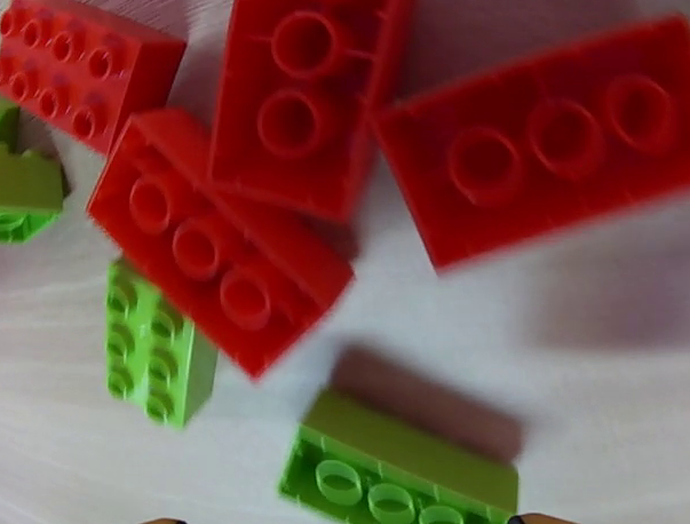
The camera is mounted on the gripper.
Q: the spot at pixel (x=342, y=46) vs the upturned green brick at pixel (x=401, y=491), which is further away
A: The upturned green brick at pixel (x=401, y=491).
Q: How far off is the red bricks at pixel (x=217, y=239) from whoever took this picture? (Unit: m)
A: About 0.103 m.
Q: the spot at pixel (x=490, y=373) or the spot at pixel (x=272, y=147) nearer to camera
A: The spot at pixel (x=272, y=147).
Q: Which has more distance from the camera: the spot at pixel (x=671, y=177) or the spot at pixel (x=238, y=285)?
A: The spot at pixel (x=238, y=285).
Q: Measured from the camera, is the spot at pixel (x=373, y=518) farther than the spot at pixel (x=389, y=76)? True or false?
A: True.
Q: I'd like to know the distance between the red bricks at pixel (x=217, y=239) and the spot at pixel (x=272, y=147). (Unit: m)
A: About 0.025 m.
